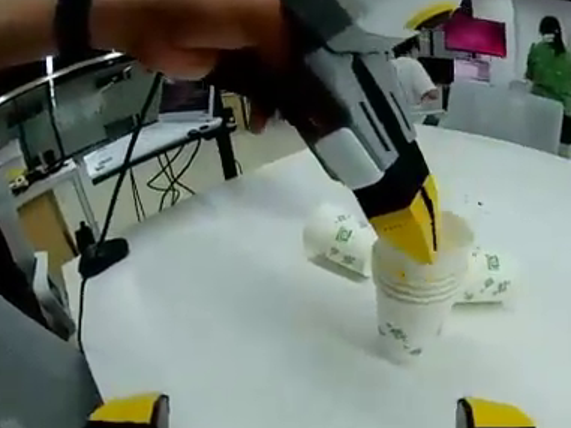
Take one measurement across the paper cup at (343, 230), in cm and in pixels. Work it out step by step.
Physical size: about 6.1 cm
Edge pixels: (333, 262), (350, 213)
Size in the image = sqrt((350 - 333)^2 + (262 - 213)^2) = 52 px
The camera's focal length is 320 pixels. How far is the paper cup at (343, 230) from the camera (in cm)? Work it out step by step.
Distance = focal length * physical size / size in the image = 320 * 6.1 / 52 = 37.5 cm
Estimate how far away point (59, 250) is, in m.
1.41
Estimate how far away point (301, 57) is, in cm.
11.4
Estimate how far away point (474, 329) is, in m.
0.28
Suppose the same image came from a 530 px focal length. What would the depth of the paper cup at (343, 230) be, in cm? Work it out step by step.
Distance = focal length * physical size / size in the image = 530 * 6.1 / 52 = 62.2 cm
